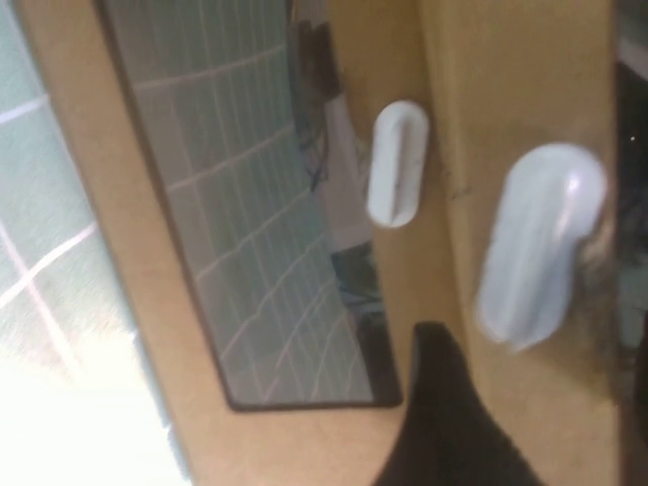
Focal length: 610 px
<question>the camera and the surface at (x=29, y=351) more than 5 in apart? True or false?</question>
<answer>true</answer>
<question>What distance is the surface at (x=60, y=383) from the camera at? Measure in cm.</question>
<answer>It's 22.0 cm away.</answer>
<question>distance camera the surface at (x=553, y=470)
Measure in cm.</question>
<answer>Close to 13.3 cm.</answer>
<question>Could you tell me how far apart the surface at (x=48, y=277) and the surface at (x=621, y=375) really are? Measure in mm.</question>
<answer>Around 184 mm.</answer>
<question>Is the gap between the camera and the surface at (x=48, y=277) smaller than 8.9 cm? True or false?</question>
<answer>false</answer>
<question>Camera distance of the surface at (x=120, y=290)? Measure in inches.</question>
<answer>The depth is 9.9 in.</answer>
